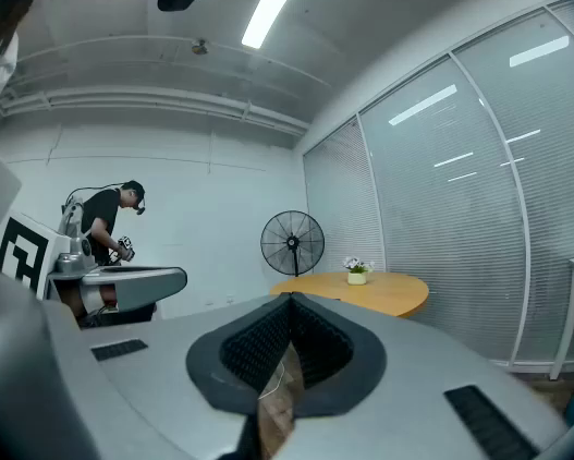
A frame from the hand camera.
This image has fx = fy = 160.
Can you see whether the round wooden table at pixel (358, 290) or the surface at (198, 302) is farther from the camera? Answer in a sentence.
Of the round wooden table at pixel (358, 290) and the surface at (198, 302), the camera is farther from the surface at (198, 302).
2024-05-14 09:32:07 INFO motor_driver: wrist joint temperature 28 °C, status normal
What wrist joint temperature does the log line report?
28 °C
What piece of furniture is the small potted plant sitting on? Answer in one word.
Table
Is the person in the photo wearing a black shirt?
Yes, a black shirt.
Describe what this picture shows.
A wide-angle view of a white room shows a person in dark clothes at the left holding a device, a large black fan, a round wooden table with a potted plant, glass panels with blinds, and a grey surface with a dark-rimmed opening in front.
